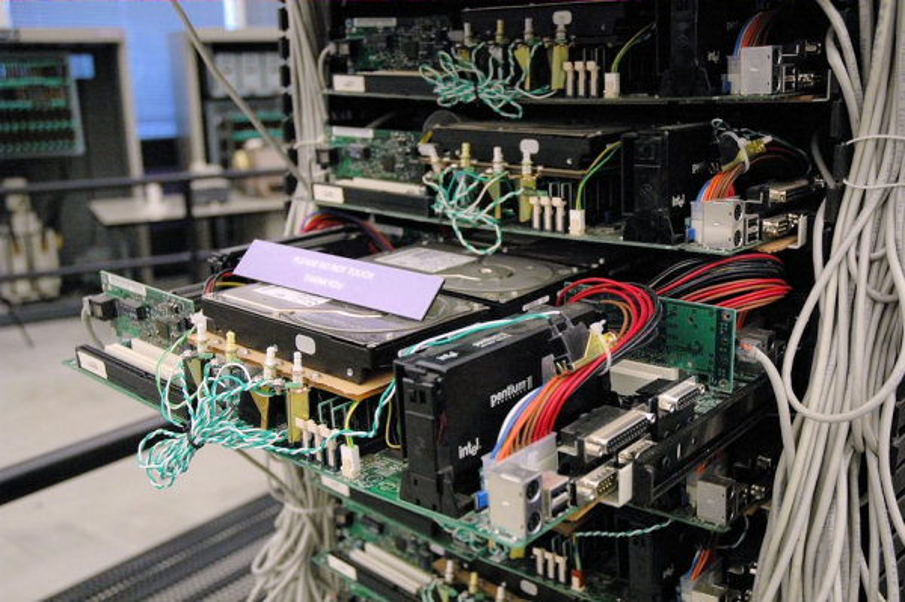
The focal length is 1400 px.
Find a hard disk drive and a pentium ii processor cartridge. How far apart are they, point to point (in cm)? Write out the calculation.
Hard disk drive: pixel (329, 328), depth ≈ 73.5 cm
Pentium ii processor cartridge: pixel (478, 400), depth ≈ 67.6 cm
Gap across the image ≈ 8.5 cm
Depth gap = 73.5 − 67.6 = 5.9 cm
Total distance = √(gap across the image² + depth gap²) = √(8.5² + 5.9²) = 10.3 cm
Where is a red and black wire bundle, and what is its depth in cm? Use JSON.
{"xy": [569, 383], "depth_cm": 69.6}
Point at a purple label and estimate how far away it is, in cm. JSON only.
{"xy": [341, 278], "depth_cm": 77.0}
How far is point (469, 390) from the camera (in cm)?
67.0
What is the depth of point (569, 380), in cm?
69.8
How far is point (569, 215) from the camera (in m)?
0.805
